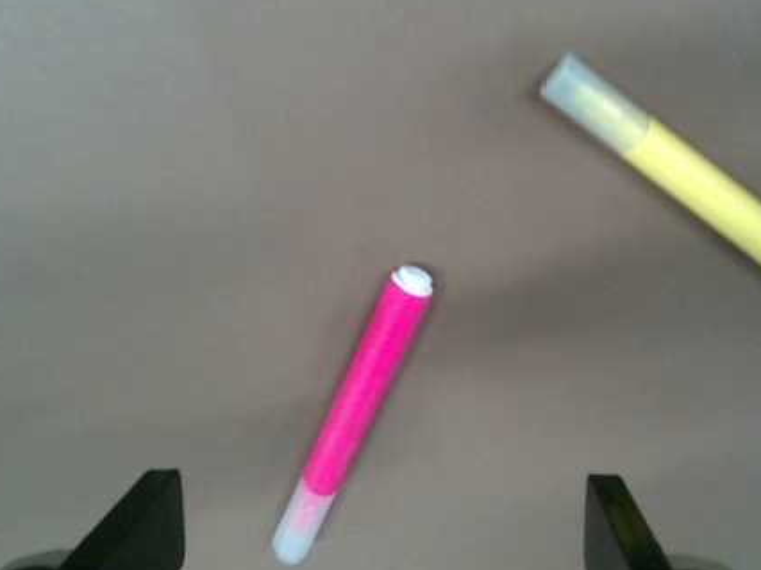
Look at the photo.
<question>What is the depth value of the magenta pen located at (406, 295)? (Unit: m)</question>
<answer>0.246 m.</answer>
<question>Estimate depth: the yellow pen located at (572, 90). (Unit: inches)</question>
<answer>8.9 in.</answer>
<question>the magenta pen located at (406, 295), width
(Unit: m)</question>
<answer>0.016 m.</answer>
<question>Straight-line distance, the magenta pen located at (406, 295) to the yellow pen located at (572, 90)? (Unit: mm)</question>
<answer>91 mm.</answer>
